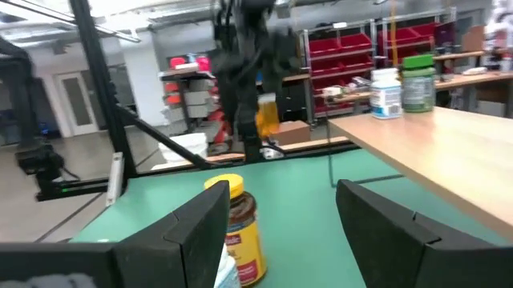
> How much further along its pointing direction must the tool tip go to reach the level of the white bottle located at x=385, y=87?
12.6 in or so.
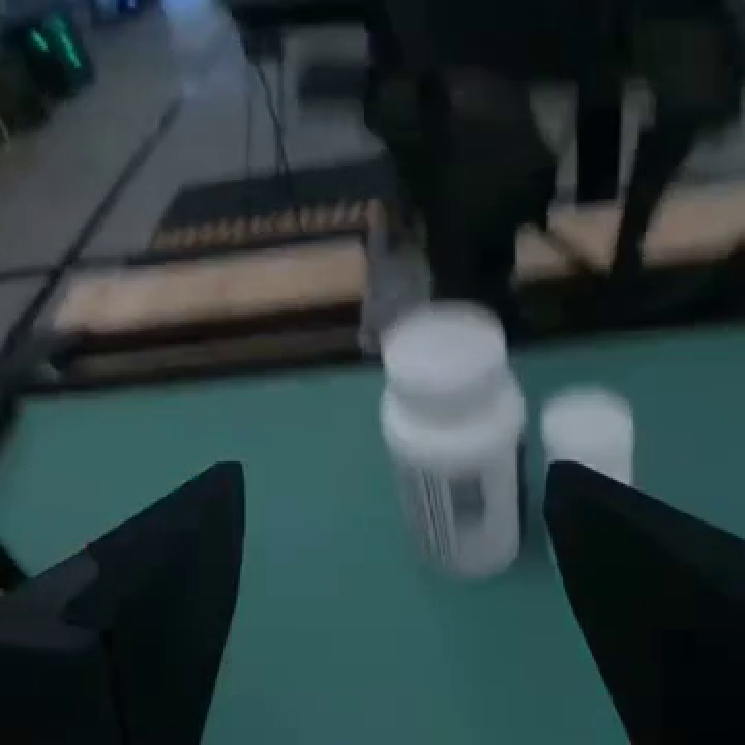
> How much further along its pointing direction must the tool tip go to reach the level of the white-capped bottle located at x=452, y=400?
6.1 in or so.
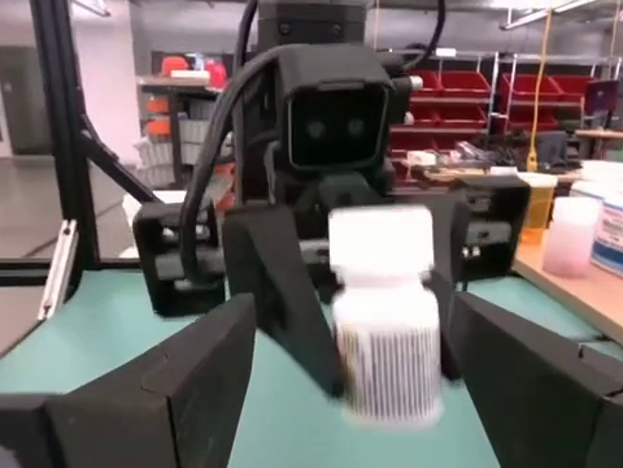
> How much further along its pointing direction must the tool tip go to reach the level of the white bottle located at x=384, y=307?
0.8 in or so.
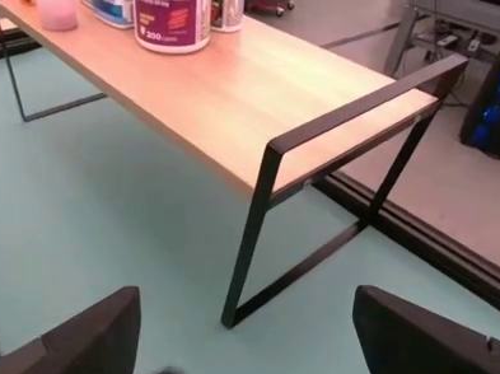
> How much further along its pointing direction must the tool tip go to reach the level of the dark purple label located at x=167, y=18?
10.5 in or so.
